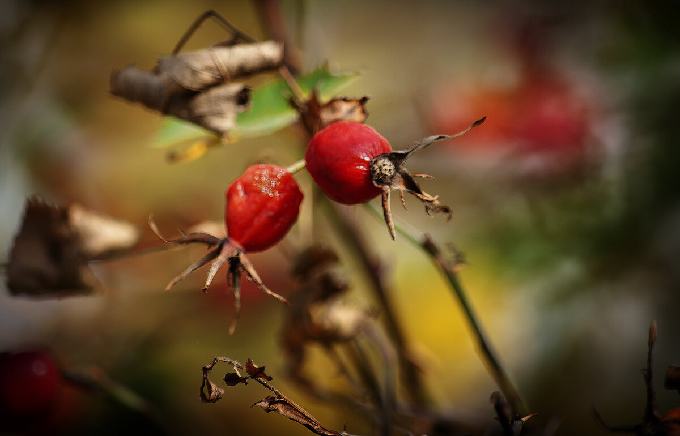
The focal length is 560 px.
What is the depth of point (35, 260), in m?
0.097
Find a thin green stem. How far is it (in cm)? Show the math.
Location: (468, 313)
Edge pixels: (368, 203), (525, 413)
Size in the image = sqrt((525 - 368)^2 + (413 - 203)^2) = 262 px
Physical size: about 4.1 cm
Distance = focal length * physical size / size in the image = 560 * 4.1 / 262 = 8.8 cm
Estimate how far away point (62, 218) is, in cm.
9.9
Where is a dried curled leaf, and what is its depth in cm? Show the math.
Location: (199, 82)
Edge pixels: (113, 94), (282, 63)
Size in the image = sqrt((282 - 113)^2 + (94 - 63)^2) = 172 px
Physical size: about 2.7 cm
Distance = focal length * physical size / size in the image = 560 * 2.7 / 172 = 8.8 cm
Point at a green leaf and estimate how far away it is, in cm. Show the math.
Location: (259, 110)
Edge pixels: (153, 145), (357, 75)
Size in the image = sqrt((357 - 153)^2 + (145 - 75)^2) = 216 px
Physical size: about 4.0 cm
Distance = focal length * physical size / size in the image = 560 * 4.0 / 216 = 10.4 cm
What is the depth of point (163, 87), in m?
0.087
